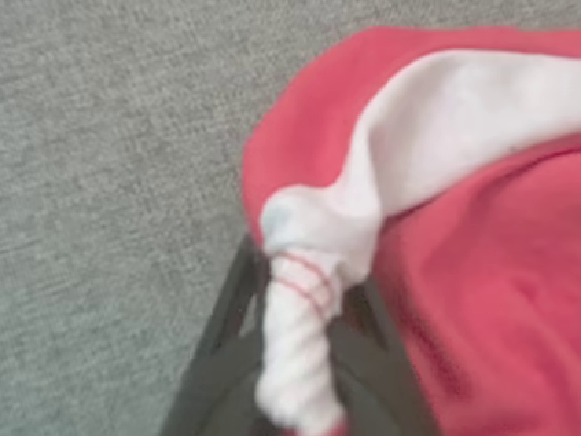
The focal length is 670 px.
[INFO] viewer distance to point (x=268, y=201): 9.1 cm
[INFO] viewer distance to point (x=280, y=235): 8.7 cm
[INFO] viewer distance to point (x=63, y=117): 11.3 cm
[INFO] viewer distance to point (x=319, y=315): 8.0 cm
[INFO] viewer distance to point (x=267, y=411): 7.2 cm
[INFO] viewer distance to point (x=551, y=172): 9.8 cm
